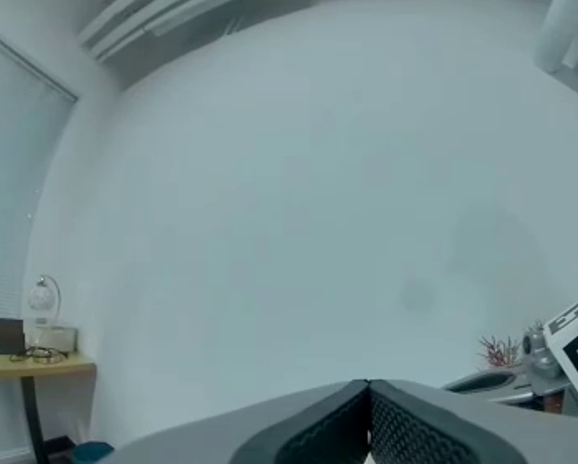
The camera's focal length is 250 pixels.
distance camera the surface at (224,50)
(Unit: centimetres)
141.5 cm
distance camera the surface at (380,65)
(Unit: centimetres)
89.0 cm
distance camera the surface at (179,166)
(Unit: centimetres)
117.4 cm
distance camera the surface at (262,171)
(Unit: centimetres)
94.0 cm
